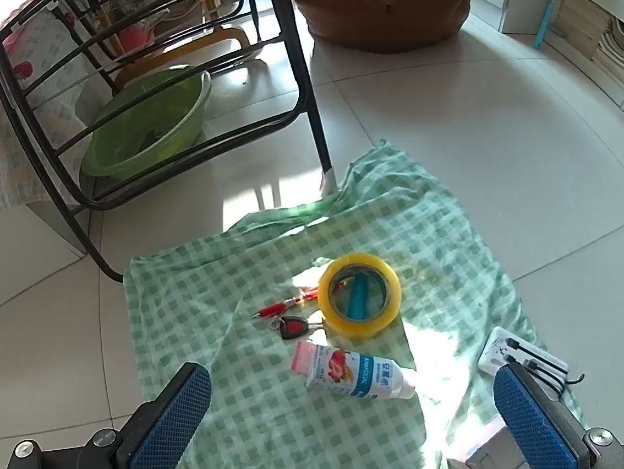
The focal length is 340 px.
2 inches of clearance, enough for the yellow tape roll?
No.

